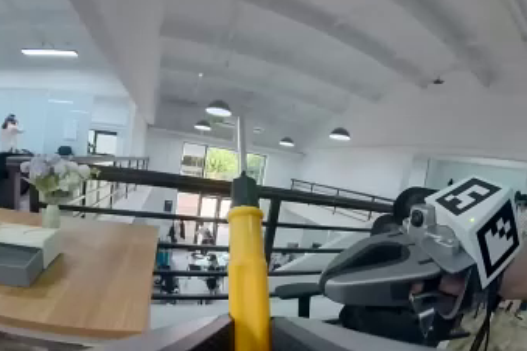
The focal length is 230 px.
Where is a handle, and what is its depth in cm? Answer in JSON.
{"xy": [249, 303], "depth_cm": 10.9}
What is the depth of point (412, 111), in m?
4.412
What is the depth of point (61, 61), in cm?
360.9
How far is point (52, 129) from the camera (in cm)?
388.9
